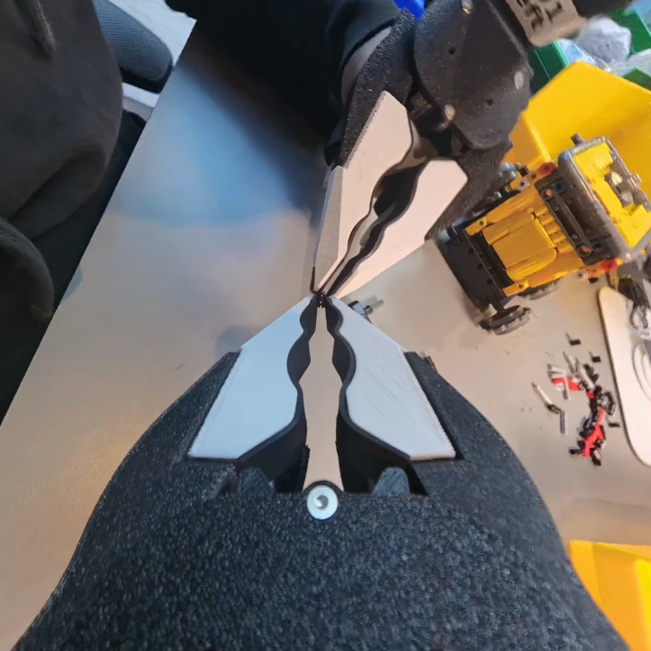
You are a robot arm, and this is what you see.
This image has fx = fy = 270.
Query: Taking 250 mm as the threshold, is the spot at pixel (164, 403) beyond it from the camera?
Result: no
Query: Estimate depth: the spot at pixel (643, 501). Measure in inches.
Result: 11.4 in
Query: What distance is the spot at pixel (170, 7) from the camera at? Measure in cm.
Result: 23.6 cm
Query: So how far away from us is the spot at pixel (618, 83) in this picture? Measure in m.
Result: 0.333 m
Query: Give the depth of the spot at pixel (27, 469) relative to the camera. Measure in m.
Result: 0.123 m
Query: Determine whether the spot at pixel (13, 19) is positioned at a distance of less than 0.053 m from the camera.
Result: no
